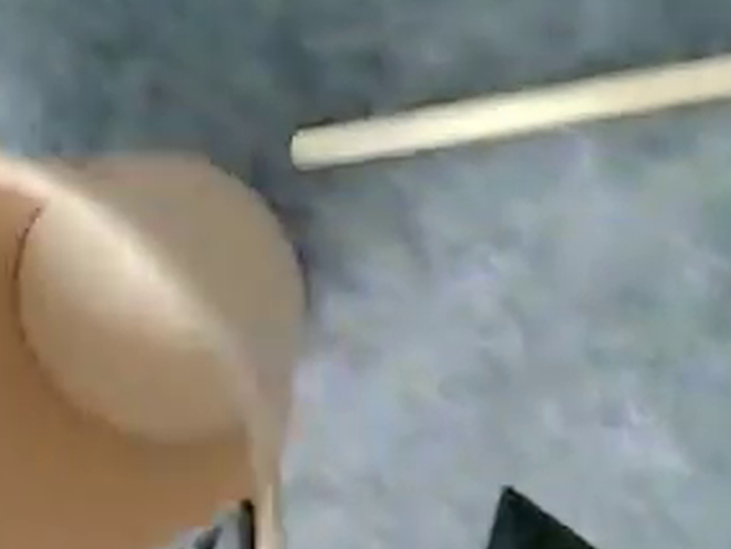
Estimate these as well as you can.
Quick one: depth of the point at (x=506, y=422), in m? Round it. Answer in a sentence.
Along the camera's viewing axis, the point at (x=506, y=422) is 0.21 m out.

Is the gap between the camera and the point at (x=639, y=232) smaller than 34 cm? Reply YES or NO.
YES.

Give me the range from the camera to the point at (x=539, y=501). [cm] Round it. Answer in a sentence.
Along the camera's viewing axis, the point at (x=539, y=501) is 21 cm out.

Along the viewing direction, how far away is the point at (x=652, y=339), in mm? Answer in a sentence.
In camera coordinates, the point at (x=652, y=339) has a depth of 202 mm.

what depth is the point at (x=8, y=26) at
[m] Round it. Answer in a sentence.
Seen from the camera, the point at (x=8, y=26) lies at a depth of 0.21 m.

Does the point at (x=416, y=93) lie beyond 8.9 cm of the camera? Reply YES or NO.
YES.

